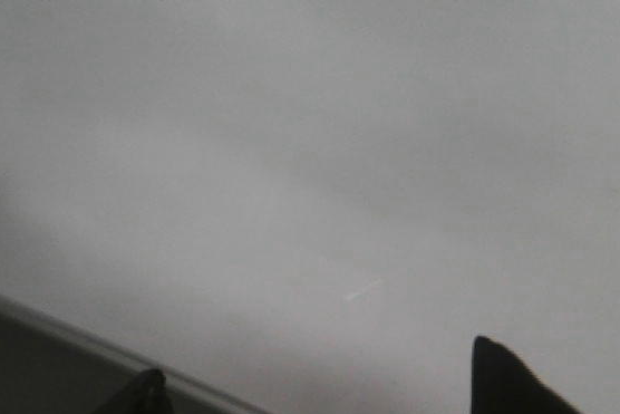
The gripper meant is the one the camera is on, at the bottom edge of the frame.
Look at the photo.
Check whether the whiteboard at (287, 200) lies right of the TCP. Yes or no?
No
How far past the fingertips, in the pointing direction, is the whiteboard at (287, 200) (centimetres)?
It's 22.1 cm.
